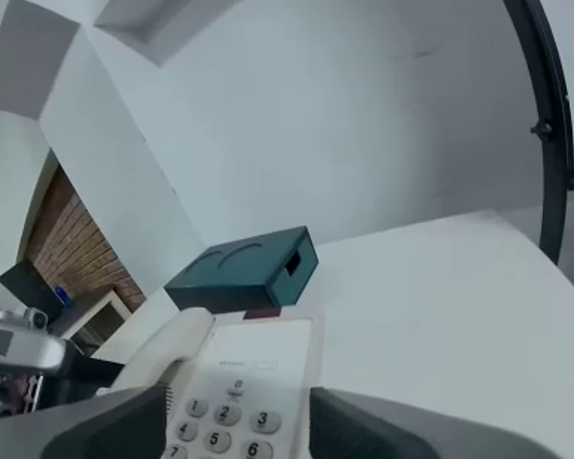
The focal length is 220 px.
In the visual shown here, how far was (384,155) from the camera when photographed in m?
0.532

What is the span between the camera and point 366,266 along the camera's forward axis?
0.331 meters

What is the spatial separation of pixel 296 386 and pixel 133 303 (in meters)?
1.386

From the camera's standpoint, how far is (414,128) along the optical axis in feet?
1.613

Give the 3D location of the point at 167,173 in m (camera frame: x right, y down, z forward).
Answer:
(-0.262, -0.138, 0.467)

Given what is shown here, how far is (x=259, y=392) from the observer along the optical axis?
125 mm

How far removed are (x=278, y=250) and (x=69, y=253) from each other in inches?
63.08

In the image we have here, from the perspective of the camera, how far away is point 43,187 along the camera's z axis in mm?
754

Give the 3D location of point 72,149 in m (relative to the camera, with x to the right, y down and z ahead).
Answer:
(-0.608, -0.281, 0.484)

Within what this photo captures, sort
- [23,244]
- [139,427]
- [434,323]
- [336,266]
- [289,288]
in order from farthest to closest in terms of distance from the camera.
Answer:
[23,244]
[336,266]
[289,288]
[434,323]
[139,427]

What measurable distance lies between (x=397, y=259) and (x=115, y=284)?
55.78 inches

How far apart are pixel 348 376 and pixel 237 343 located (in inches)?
4.18

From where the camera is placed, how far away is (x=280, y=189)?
2.032ft

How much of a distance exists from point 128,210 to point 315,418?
2.147 feet

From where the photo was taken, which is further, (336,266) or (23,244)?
(23,244)

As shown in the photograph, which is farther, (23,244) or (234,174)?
(23,244)

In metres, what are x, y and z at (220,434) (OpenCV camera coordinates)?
(-0.036, 0.128, 0.100)

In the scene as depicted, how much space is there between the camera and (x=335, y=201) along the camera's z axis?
602mm

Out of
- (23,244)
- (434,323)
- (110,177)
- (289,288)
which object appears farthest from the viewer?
(23,244)

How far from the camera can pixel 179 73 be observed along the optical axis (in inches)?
20.81

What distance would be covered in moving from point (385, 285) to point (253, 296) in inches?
6.55

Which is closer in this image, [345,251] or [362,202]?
[345,251]

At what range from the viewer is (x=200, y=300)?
32.2 centimetres
